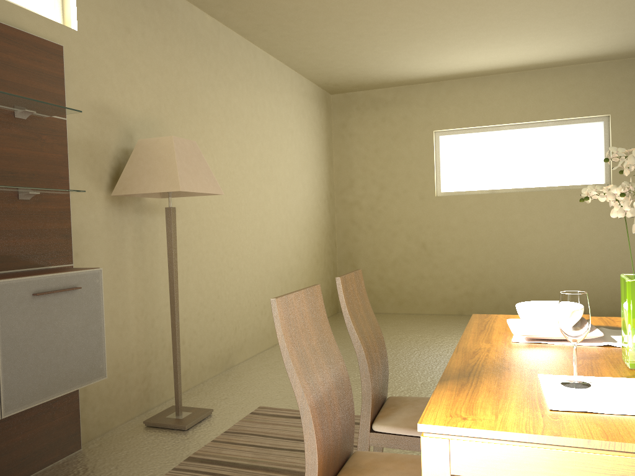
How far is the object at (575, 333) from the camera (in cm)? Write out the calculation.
Opposite edges: (574, 290), (574, 388)
Actual size ≈ 24.3 cm
Size in pixels = 388 - 290 = 98 px
Focal length ≈ 550 px
Distance from the camera = focal length × actual size / size in pixels = 550 × 24.3 / 98 = 136.4 cm
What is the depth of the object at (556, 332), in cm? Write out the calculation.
Opposite edges: (508, 326), (603, 335)
Actual size ≈ 33.4 cm
Size in pixels = √((603 - 508)² + (335 - 326)²) = 95 px
Distance from the camera = focal length × actual size / size in pixels = 550 × 33.4 / 95 = 193.4 cm
